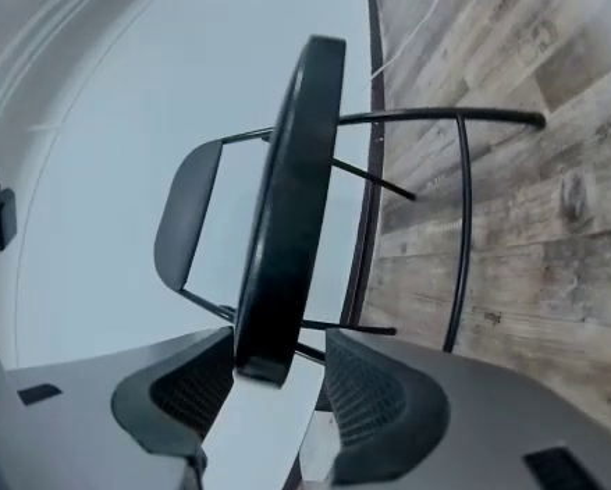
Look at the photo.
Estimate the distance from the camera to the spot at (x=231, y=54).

0.885 m

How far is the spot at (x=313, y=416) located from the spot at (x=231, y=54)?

1.920 m

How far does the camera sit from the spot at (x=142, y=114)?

0.800 m

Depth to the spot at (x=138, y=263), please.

0.754 m

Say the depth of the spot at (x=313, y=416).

0.811 m

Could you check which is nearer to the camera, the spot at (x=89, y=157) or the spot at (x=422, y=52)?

The spot at (x=422, y=52)

